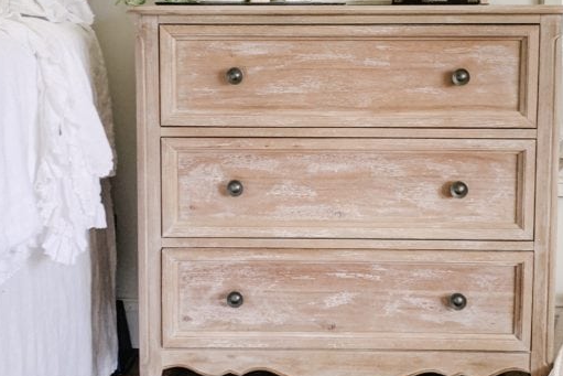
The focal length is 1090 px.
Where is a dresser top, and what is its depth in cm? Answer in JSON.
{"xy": [342, 12], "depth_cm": 210.5}
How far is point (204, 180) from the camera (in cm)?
216.8
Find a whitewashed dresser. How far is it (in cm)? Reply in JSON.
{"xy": [344, 190], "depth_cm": 215.7}
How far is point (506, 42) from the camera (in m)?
2.12
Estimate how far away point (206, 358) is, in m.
2.20
